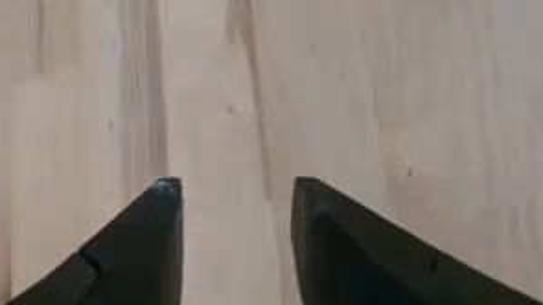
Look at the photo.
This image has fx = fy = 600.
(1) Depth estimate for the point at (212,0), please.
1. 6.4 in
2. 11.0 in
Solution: 2. 11.0 in
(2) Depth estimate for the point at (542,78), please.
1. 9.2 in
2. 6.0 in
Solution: 1. 9.2 in
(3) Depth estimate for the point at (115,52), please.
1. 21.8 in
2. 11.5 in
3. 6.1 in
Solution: 2. 11.5 in
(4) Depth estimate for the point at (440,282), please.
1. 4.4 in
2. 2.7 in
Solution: 2. 2.7 in
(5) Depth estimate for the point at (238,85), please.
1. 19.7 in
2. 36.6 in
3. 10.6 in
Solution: 3. 10.6 in
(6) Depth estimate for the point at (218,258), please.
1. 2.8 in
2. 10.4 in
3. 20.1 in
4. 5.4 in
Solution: 2. 10.4 in
